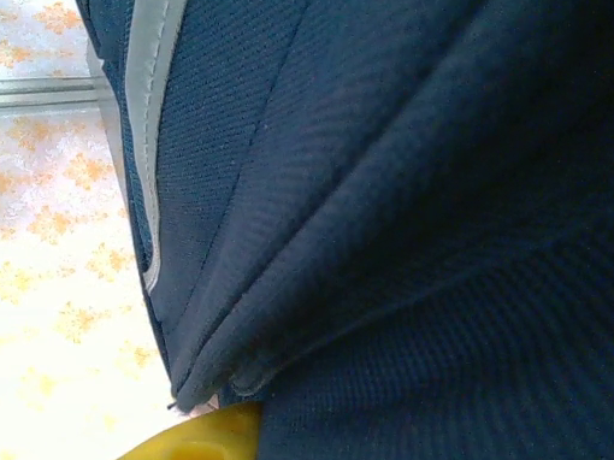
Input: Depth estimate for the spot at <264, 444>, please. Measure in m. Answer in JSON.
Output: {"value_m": 0.070}
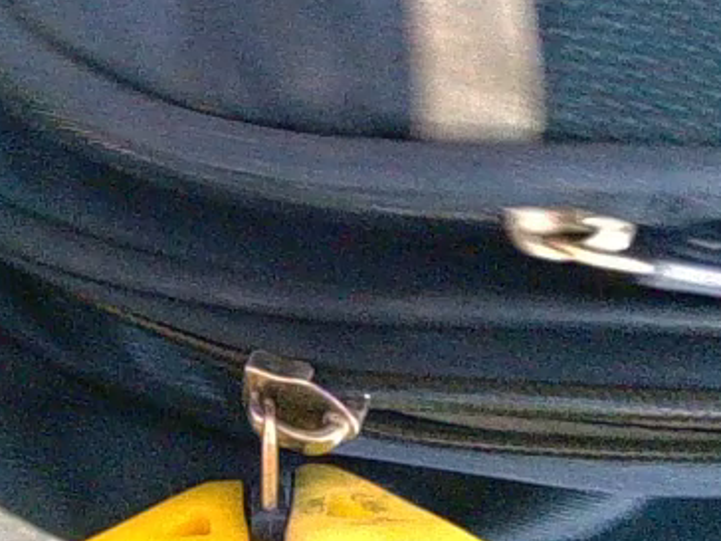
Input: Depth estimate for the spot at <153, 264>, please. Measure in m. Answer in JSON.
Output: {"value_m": 0.104}
